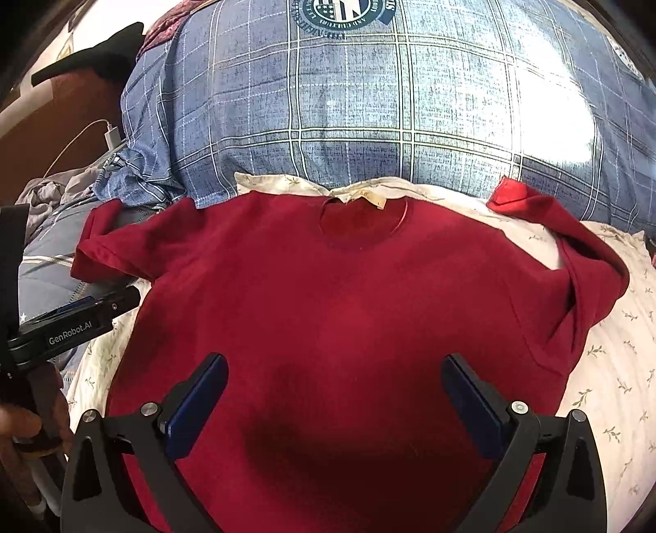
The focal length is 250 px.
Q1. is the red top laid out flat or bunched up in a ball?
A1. laid out mostly flat

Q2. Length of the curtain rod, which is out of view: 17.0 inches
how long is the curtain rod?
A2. The curtain rod is 17.0 inches long.

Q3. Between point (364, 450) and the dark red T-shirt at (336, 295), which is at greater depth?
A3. That's the dark red T-shirt at (336, 295).

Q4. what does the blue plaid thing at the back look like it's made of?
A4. It looks like woven fabric on the outside.

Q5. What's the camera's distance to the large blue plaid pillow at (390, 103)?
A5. 29.2cm.

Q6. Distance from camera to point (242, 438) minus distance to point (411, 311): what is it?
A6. Close to -5.2cm.

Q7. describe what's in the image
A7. Two black gripper jaws reach toward a dark red top spread out on a leaf-print cloth, with a blue plaid cushion-like item behind it and a hand and another device at the left.

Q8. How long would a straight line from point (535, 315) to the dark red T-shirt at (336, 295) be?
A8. Roughly 16.3cm in a straight line.

